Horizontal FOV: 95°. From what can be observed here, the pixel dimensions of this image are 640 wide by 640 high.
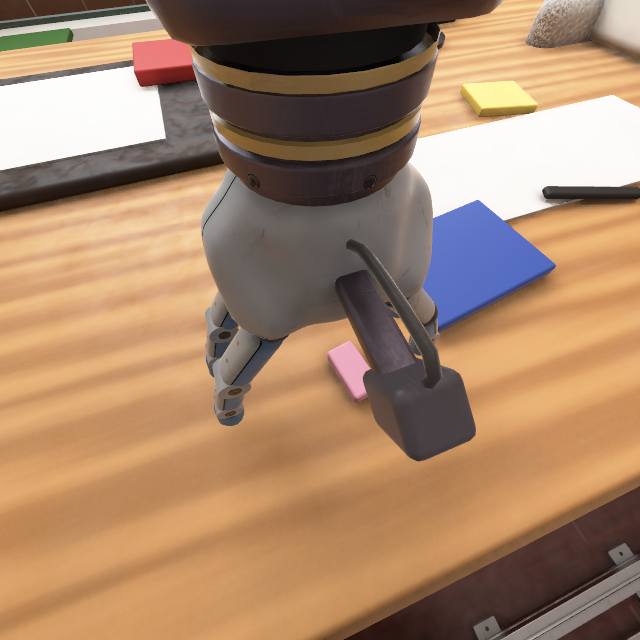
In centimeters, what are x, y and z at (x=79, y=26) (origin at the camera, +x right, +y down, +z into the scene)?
(-100.4, -122.5, 121.7)

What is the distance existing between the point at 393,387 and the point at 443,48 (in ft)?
3.075

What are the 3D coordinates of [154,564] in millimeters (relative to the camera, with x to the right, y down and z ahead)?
(-112, 166, 198)

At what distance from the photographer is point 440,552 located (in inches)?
7.81

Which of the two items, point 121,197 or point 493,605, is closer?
point 121,197

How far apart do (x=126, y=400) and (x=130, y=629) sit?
153 millimetres

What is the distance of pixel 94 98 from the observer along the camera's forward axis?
52.0cm

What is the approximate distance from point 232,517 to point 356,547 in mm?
90

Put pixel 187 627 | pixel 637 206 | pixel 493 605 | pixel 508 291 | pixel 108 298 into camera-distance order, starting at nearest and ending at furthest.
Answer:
pixel 187 627
pixel 508 291
pixel 108 298
pixel 637 206
pixel 493 605

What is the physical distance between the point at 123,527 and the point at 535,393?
1.124 feet

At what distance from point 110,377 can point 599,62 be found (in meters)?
1.056

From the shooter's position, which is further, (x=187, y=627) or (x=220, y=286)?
(x=187, y=627)

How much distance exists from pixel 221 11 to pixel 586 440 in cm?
32.9

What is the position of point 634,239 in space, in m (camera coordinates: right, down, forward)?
(0.376, -0.096, 0.349)

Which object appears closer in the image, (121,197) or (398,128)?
(398,128)

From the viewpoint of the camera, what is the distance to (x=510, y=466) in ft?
0.738

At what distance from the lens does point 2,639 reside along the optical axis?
18.1cm

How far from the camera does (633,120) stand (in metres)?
0.484

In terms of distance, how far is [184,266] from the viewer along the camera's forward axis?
0.340 metres

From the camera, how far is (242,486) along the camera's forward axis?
221mm

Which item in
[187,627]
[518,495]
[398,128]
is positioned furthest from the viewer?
[518,495]

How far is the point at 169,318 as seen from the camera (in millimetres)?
303

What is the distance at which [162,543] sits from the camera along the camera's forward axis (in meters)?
0.204
